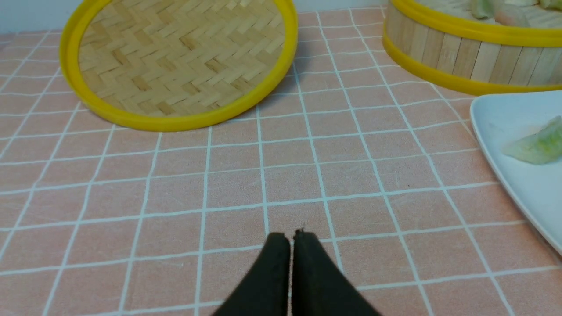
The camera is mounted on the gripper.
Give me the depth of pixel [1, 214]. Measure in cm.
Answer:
The camera is 31.3 centimeters from pixel [1, 214].
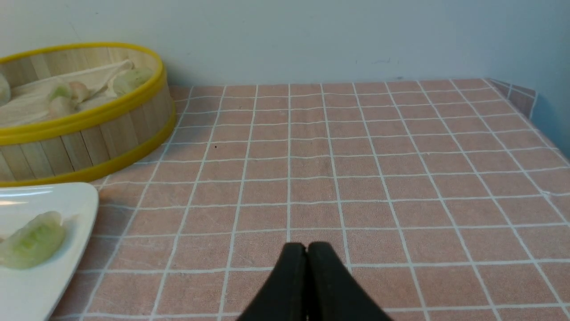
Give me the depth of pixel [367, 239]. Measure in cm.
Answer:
The camera is 33.6 centimeters from pixel [367, 239].
